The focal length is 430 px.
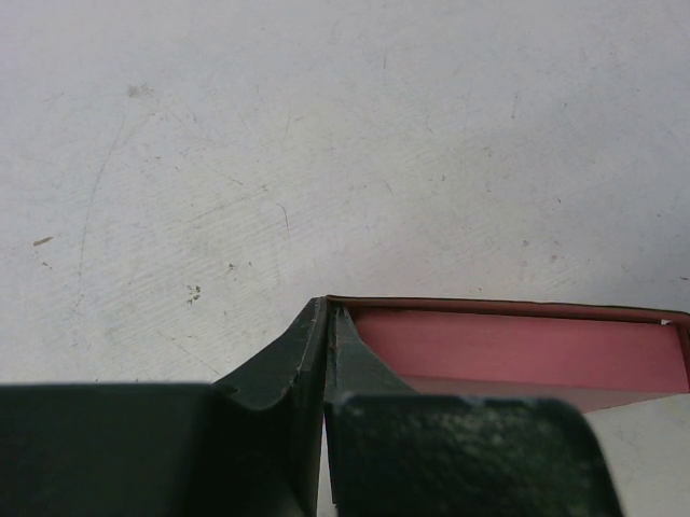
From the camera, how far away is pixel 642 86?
0.950 feet

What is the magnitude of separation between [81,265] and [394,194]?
0.655 feet

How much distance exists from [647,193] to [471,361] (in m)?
0.197

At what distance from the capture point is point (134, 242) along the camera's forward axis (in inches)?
10.42

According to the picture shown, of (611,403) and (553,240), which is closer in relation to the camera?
(611,403)

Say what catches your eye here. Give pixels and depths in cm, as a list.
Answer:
- paper box (518,350): 14.7 cm

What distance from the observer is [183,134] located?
0.967 feet

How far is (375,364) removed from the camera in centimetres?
9.0

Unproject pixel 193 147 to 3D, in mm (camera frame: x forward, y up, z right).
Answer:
(290, 80, -103)

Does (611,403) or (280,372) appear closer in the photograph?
(280,372)

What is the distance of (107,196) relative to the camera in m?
0.278

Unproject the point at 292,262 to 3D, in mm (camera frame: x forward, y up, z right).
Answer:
(254, 1, -30)

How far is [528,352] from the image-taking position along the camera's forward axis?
0.481 ft

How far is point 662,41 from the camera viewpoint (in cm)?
30.4

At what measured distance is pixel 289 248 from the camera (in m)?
0.258

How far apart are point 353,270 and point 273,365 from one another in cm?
16.4

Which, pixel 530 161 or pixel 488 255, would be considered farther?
pixel 530 161

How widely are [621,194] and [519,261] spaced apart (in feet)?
0.269
